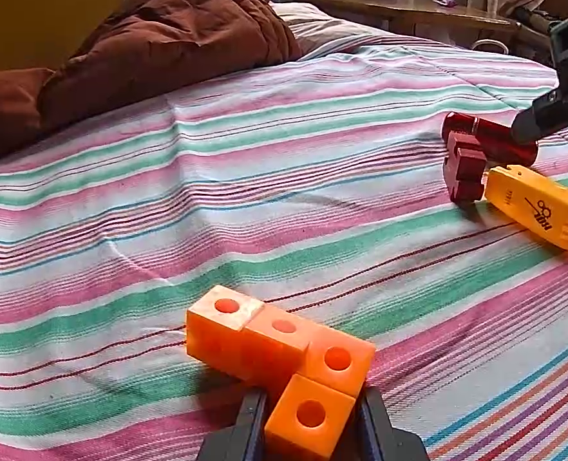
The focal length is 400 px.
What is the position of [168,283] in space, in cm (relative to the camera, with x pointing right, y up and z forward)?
(-5.1, -2.2, 16.8)

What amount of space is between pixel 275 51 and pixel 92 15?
559 mm

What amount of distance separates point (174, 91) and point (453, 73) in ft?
1.064

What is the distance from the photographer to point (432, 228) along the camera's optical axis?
0.190 m

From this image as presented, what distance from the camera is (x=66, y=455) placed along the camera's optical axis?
0.102m

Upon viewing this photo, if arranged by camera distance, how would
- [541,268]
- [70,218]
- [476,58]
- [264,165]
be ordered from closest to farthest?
[541,268] < [70,218] < [264,165] < [476,58]

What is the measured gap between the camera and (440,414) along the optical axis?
11.0cm

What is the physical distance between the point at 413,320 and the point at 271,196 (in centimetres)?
10.9

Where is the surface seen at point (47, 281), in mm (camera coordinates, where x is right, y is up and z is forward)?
(-120, -21, 173)

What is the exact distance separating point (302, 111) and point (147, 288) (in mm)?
214

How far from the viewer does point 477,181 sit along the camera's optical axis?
0.199 meters

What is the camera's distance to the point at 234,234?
7.58 inches

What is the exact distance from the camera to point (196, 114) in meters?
0.329

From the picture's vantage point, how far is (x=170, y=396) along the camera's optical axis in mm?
122

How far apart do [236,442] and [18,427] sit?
0.300 ft

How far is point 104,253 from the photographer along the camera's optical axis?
186 mm

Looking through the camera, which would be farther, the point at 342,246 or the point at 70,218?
the point at 70,218

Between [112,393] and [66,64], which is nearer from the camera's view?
[112,393]

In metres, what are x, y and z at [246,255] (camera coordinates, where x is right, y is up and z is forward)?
(-0.017, -0.011, 0.179)

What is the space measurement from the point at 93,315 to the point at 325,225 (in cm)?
11.7

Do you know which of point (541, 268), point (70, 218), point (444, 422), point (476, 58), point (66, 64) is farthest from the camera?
point (476, 58)

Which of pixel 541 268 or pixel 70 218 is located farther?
pixel 70 218

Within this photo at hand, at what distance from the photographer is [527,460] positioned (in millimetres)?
92
